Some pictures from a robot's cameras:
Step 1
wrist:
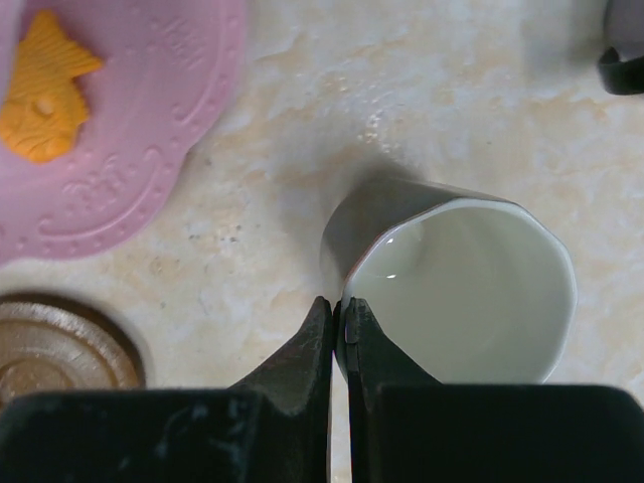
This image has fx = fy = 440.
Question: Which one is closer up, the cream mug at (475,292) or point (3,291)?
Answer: the cream mug at (475,292)

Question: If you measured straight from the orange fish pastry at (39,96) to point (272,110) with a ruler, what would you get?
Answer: approx. 10.0 cm

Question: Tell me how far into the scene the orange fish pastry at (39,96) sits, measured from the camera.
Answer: approx. 19.7 cm

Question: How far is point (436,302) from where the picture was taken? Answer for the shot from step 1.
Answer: approx. 20.0 cm

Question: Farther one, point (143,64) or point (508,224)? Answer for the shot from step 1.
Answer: point (143,64)

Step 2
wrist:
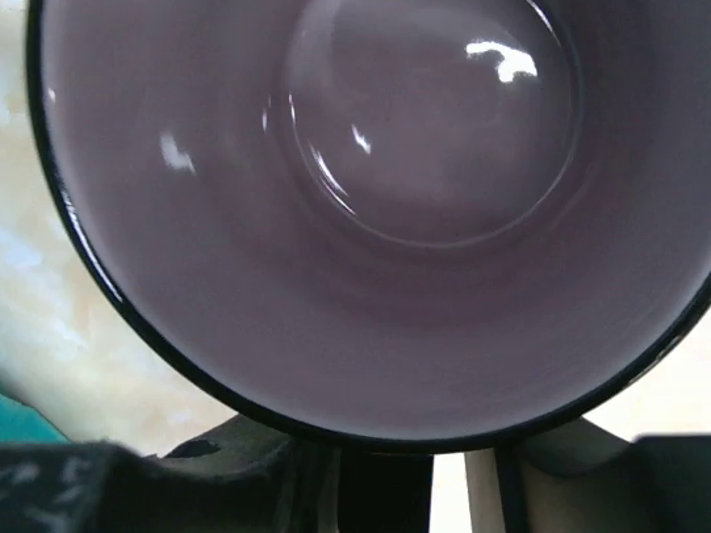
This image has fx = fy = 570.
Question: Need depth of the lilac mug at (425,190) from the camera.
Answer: approx. 13.5 cm

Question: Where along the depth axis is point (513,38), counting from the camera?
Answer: approx. 12.5 cm

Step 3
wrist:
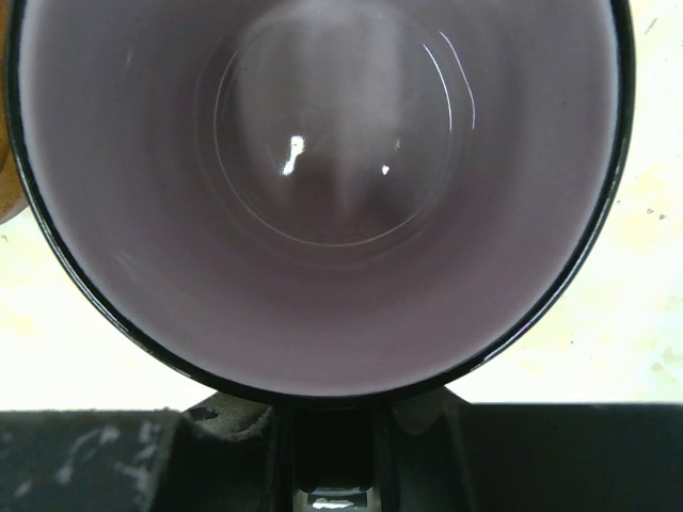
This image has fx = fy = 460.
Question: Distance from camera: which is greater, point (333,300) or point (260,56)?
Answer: point (260,56)

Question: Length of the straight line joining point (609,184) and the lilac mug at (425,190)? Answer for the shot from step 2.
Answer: approx. 4.5 cm

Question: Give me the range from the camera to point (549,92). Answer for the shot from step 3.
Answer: approx. 8.9 cm

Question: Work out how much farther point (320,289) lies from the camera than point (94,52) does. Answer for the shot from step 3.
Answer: approx. 3.1 cm

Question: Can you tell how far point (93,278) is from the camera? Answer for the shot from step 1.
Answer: approx. 24.1 cm

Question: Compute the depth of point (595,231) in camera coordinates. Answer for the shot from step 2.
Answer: approx. 10.0 cm

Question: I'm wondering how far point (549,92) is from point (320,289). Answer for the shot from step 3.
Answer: approx. 6.7 cm

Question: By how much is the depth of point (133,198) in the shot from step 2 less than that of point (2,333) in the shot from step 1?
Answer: 15.1 cm

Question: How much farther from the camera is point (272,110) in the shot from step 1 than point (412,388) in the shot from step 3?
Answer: 14.3 cm

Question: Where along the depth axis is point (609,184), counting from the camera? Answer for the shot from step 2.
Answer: approx. 10.5 cm

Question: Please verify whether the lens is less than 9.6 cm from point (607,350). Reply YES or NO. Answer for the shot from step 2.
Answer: YES

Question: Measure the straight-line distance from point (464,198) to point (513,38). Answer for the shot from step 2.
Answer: approx. 3.8 cm

